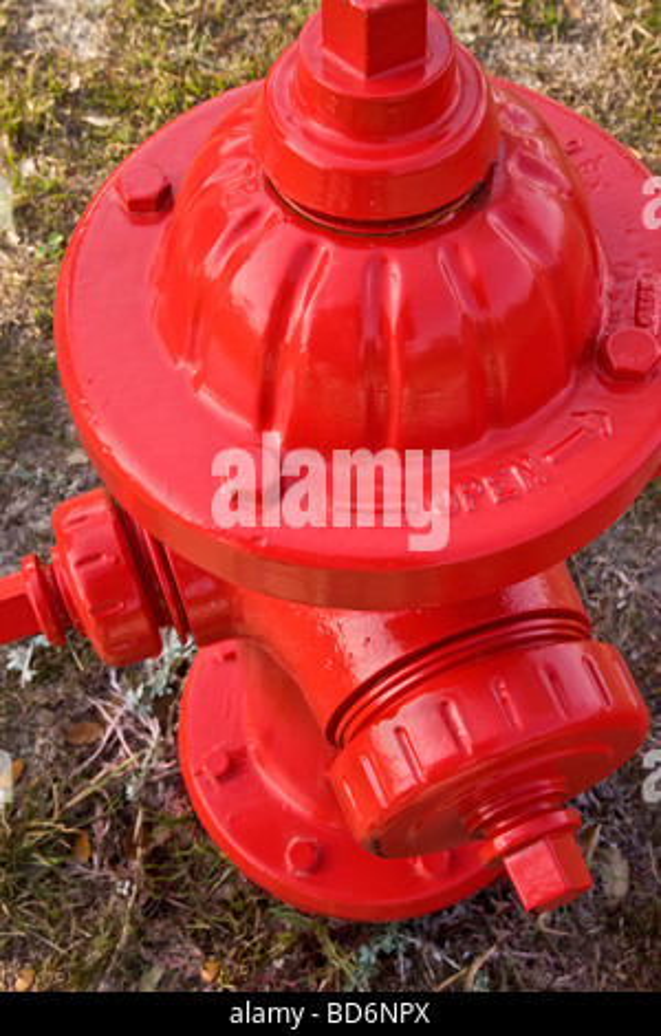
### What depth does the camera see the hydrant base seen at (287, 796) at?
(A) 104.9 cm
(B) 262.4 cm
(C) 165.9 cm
A

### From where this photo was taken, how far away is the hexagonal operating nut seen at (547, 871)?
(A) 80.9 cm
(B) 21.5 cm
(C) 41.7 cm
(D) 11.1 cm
A

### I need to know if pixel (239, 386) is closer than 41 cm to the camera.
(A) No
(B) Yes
A

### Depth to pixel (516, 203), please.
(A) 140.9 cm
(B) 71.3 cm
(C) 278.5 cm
B

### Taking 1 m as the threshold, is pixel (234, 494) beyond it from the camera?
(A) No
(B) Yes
A

